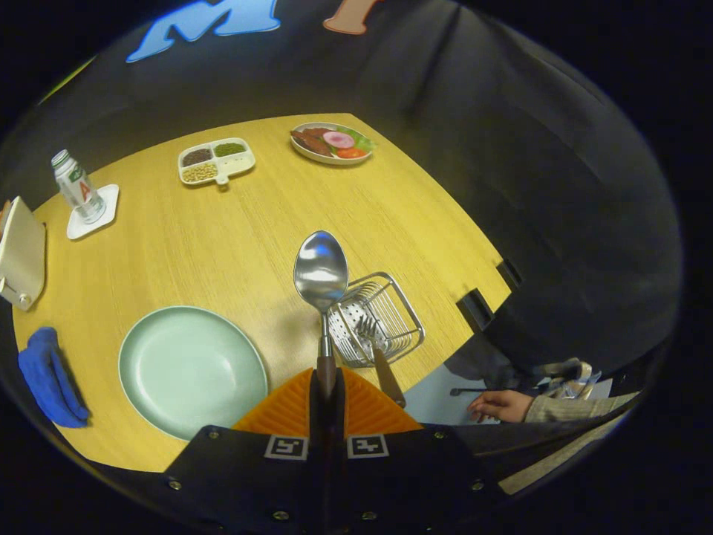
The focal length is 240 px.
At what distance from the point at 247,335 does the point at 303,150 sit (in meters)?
0.444

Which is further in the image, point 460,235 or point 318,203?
point 460,235

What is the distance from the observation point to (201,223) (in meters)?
0.330

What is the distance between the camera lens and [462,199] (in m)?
0.762

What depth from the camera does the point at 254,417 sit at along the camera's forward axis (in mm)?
73

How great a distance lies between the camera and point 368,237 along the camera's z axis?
420 mm

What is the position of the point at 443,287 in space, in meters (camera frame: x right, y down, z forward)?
(0.157, 0.040, 0.412)

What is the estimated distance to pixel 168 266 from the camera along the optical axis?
275mm

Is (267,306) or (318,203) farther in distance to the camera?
(318,203)

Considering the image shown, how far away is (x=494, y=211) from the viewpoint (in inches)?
27.27

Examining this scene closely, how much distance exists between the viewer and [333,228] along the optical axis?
408mm

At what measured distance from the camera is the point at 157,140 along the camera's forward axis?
13.78 inches

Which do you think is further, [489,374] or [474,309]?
[489,374]

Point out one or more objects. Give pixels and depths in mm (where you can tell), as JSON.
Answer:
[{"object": "spoon", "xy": [321, 271], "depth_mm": 157}, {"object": "plate", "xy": [191, 371], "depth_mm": 216}, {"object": "holder", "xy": [377, 316], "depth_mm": 335}, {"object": "fork", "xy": [379, 353]}]

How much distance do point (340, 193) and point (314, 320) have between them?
0.290m

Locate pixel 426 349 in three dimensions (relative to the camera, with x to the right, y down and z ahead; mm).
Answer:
(113, 146, 344)

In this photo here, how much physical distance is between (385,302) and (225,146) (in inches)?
19.94

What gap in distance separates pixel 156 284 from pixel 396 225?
1.431 ft
